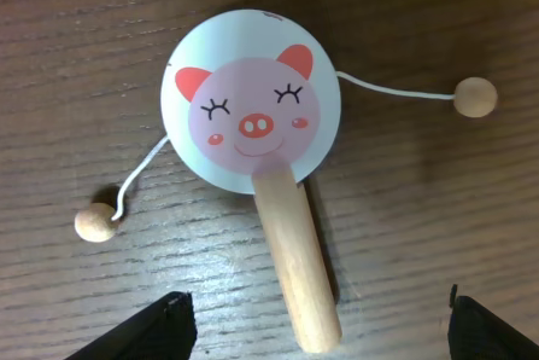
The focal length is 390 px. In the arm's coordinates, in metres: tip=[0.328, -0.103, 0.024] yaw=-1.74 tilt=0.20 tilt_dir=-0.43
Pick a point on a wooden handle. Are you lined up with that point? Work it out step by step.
Wooden handle: pixel (281, 199)
Spot straight below the gripper: (313, 282)
Offset right in the picture ≈ -0.009 m
Offset up in the picture ≈ 0.025 m
Picture right, in the arm's axes = (cos(yaw), sin(yaw)) = (cos(-1.74), sin(-1.74)) = (-0.168, -0.986)
Picture up, in the arm's axes = (-sin(yaw), cos(yaw)) = (0.986, -0.168)
Move = offset right × picture right + offset up × picture up = -0.009 × (-0.168, -0.986) + 0.025 × (0.986, -0.168) = (0.026, 0.005) m
Goal = tip + move = (0.328, -0.103) + (0.026, 0.005) = (0.354, -0.098) m
Distance to move = √(0.026² + 0.005²) = 0.026 m
Lined up (within 0.02 m)? 0.026 ≥ 0.02, so no
